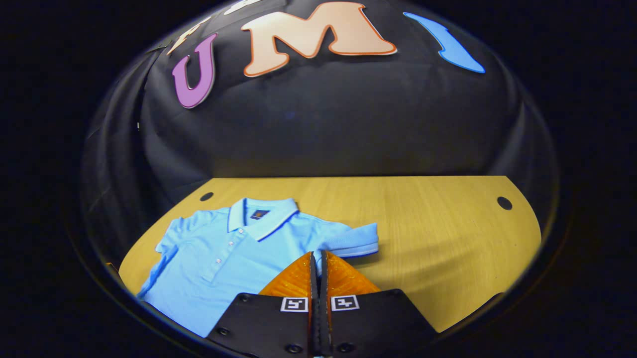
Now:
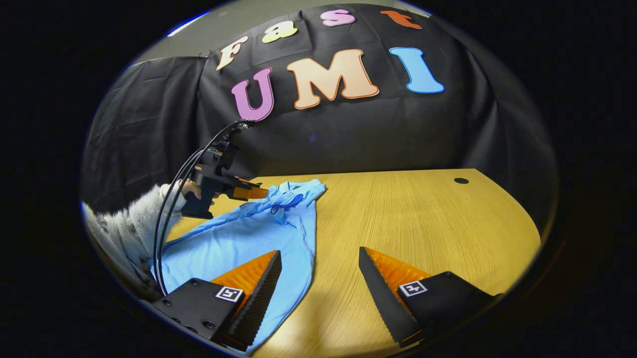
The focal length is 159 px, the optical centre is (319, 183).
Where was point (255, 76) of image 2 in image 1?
[197, 48]
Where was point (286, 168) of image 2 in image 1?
[247, 168]
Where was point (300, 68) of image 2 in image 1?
[260, 23]
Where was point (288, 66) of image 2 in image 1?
[244, 26]
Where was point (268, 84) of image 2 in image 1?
[210, 52]
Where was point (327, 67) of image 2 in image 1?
[305, 17]
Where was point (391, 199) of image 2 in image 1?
[430, 258]
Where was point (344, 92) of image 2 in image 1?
[334, 46]
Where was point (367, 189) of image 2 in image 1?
[383, 231]
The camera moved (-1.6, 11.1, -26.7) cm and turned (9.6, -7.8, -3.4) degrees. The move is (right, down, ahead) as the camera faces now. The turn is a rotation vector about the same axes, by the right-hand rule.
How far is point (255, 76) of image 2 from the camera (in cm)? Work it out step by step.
Match in image 1: (197, 48)
Lens distortion: too large to triangulate
Estimated depth: about 59.6 cm
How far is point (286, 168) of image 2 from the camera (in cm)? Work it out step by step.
Match in image 1: (247, 168)
Lens distortion: too large to triangulate
Estimated depth: about 77.3 cm
